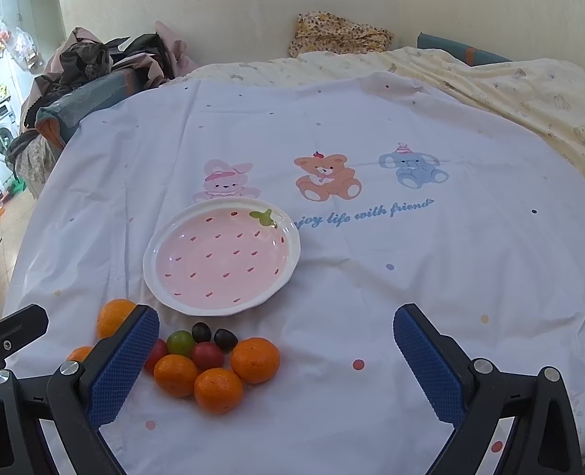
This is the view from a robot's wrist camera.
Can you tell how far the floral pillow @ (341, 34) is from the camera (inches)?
51.6 in or so.
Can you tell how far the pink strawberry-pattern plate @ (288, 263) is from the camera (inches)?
12.9 in or so.
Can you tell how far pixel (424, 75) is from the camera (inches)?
32.1 in or so.
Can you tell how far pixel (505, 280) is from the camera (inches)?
11.1 in or so.
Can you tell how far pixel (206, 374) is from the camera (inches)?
8.6 in or so.
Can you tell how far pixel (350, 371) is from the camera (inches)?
9.2 in or so.
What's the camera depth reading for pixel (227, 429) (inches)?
Somewhere near 7.9 in.
